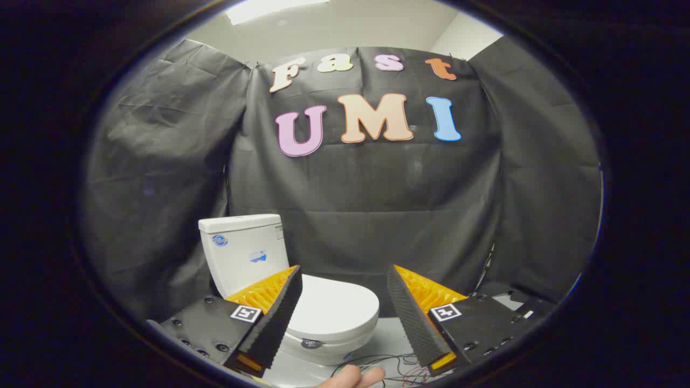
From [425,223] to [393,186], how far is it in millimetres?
267

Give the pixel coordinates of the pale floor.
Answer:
[387,334]

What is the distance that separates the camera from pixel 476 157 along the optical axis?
2.524ft

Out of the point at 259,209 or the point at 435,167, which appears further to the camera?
the point at 259,209

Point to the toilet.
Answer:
(302, 302)

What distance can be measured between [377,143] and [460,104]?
2.087 feet

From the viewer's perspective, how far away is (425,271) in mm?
782

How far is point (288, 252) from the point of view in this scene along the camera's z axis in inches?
35.04

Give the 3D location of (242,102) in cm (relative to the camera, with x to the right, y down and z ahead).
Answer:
(-75.8, -80.8, 89.0)

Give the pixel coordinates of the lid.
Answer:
(336, 307)

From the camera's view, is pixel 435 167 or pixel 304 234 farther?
pixel 304 234

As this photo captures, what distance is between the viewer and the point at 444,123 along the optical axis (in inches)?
30.28

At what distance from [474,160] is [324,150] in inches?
32.19

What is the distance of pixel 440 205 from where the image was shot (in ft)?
2.706

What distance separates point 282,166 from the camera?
90.3cm

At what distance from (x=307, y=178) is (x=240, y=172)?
0.443 metres

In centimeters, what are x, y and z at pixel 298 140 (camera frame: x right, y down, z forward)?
(-27.1, -37.0, 87.1)

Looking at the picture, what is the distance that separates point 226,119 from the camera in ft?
2.607

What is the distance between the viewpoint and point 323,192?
2.890 feet

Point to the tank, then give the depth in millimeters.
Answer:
(243, 250), 532 millimeters
